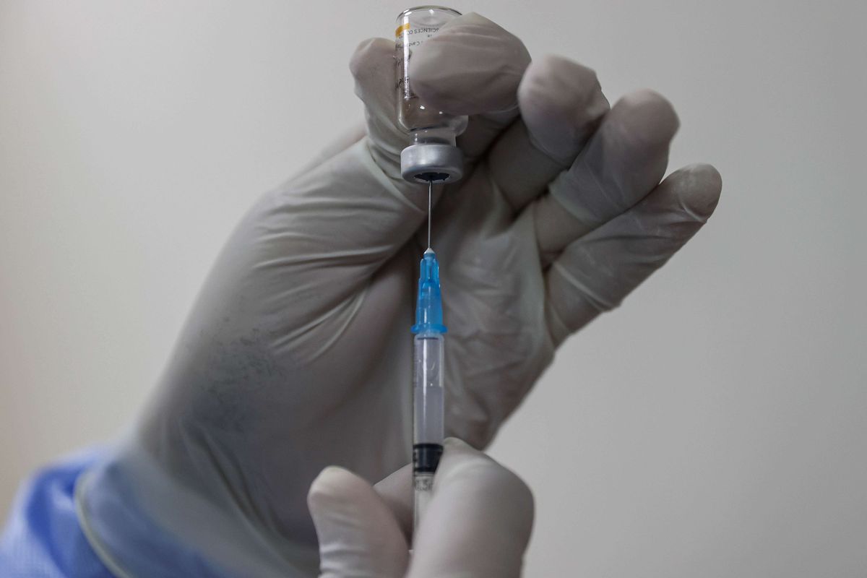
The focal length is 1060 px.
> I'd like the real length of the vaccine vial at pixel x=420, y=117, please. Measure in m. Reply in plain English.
The real-world length of the vaccine vial at pixel x=420, y=117 comes to approximately 0.039 meters.
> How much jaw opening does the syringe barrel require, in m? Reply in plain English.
The width of the syringe barrel is 0.006 meters.
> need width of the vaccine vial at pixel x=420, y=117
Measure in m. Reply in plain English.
The real-world width of the vaccine vial at pixel x=420, y=117 is close to 0.015 meters.
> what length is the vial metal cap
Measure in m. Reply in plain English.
The longest visible dimension of the vial metal cap is 0.013 meters.
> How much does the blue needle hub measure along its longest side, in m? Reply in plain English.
Tip to tip, the blue needle hub measures about 0.017 meters.
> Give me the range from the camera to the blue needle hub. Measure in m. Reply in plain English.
The depth of the blue needle hub is 0.218 meters.
